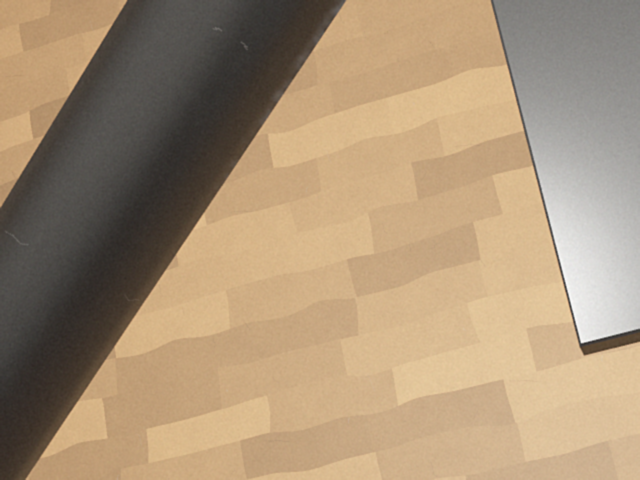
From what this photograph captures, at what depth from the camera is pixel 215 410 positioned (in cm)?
162.2

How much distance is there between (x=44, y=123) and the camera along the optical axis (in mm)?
1845

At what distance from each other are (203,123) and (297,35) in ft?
0.100

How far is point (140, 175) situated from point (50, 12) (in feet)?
5.504

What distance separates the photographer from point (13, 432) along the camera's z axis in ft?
1.074

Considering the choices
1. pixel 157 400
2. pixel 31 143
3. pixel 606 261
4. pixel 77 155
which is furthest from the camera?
pixel 31 143

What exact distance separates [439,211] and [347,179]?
0.136 m

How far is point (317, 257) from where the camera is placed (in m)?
1.643

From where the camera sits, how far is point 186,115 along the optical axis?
297 mm

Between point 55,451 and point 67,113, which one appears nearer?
point 67,113

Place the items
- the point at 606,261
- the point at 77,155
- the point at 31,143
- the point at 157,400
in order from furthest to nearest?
the point at 31,143, the point at 157,400, the point at 606,261, the point at 77,155

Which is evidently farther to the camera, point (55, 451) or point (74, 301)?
point (55, 451)

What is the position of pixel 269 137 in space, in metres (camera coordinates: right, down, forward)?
(-0.069, -0.140, 1.721)

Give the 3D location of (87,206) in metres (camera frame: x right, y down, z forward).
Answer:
(-0.056, -0.008, 0.304)

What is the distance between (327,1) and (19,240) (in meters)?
0.096

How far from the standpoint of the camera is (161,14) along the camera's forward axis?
0.293 meters

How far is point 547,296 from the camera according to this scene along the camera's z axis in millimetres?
1532

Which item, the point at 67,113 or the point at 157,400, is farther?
the point at 157,400

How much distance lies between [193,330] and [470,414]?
0.390 metres

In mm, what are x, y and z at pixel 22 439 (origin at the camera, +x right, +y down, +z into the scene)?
(-78, 53, 331)

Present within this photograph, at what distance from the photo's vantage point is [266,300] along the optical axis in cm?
164.7

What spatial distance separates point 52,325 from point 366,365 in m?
1.276

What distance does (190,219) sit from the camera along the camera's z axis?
31.8cm
